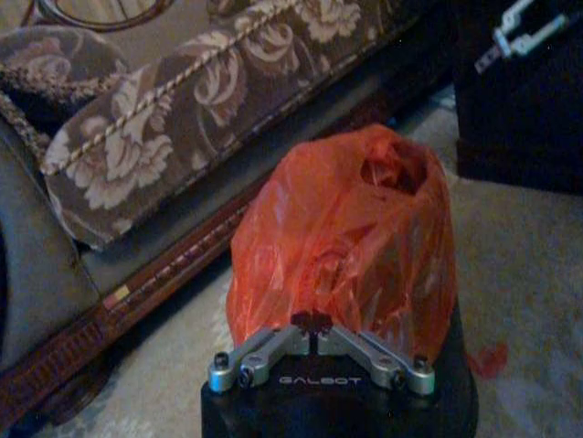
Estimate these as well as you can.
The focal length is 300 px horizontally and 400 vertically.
### What's the distance from my viewpoint to the point at x=334, y=228 (metres)? Tell me briefly.
Close to 0.256m.

### camera to the point at x=206, y=227 distance pls
(Unit: metres) Answer in a sentence.
The depth is 0.810m.

### In this picture, how far from the camera is the point at x=179, y=188 (metres)? Answer in a sentence.
The camera is 0.693m from the point at x=179, y=188.

